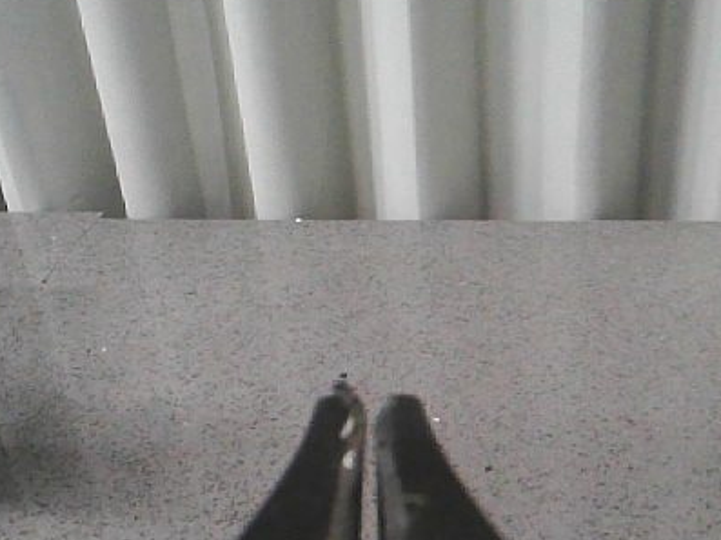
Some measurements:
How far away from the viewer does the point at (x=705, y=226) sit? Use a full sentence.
The point at (x=705, y=226) sits 69.8 cm from the camera.
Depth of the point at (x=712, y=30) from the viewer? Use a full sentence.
From the viewpoint of this photo, the point at (x=712, y=30) is 63.6 cm away.
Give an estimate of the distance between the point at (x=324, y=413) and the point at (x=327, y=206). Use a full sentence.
Going straight from the point at (x=324, y=413) to the point at (x=327, y=206) covers 69.0 cm.
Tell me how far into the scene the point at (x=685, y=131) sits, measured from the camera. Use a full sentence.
The camera's distance to the point at (x=685, y=131) comes out to 68.8 cm.
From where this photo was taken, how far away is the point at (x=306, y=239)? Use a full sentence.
The z-distance from the camera to the point at (x=306, y=239) is 74.4 cm.
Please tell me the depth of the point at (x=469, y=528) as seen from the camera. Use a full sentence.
Along the camera's viewing axis, the point at (x=469, y=528) is 8.4 cm out.
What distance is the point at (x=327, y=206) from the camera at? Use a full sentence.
The range from the camera to the point at (x=327, y=206) is 79.1 cm.
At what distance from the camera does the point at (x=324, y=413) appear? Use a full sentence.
The point at (x=324, y=413) has a depth from the camera of 10.6 cm.
